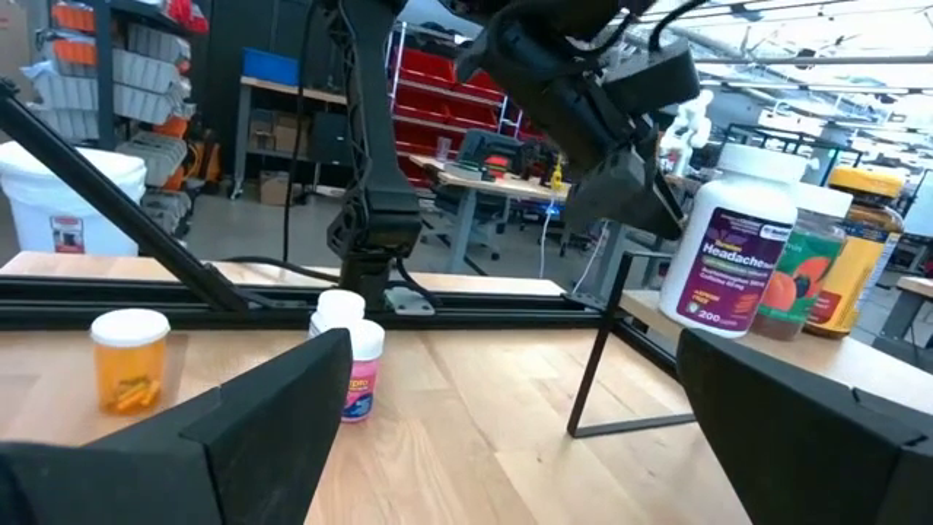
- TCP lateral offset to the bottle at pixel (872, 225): Right by 30.1 cm.
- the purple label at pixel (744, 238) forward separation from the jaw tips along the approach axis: 19.8 cm.
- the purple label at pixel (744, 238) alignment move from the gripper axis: Right by 17.0 cm / down by 3.6 cm.
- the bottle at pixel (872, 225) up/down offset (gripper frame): Down by 4.2 cm.
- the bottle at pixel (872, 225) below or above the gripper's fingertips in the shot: Above.
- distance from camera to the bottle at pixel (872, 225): 36.0 cm.
